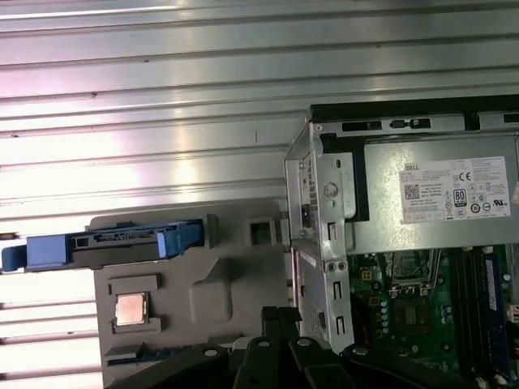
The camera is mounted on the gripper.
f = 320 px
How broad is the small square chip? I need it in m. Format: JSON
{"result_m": 0.035}
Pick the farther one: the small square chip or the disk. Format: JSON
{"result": "small square chip"}
